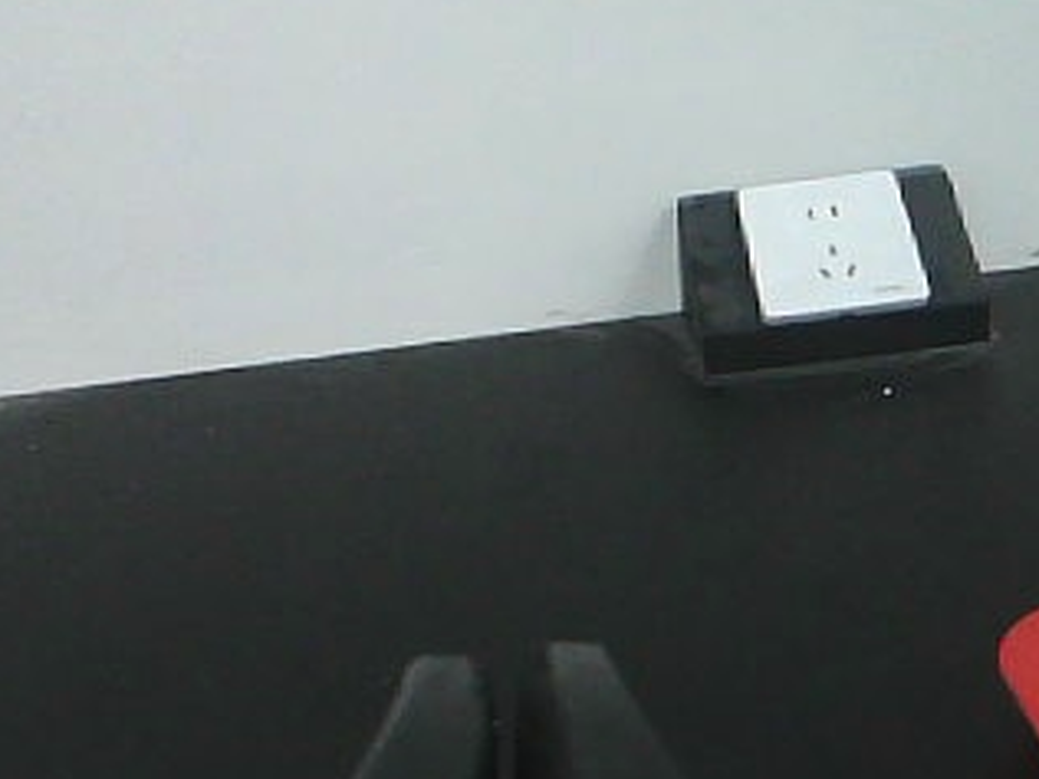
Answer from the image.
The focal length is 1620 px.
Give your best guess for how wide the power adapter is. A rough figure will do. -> 15 centimetres
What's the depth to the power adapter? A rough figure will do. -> 83 centimetres
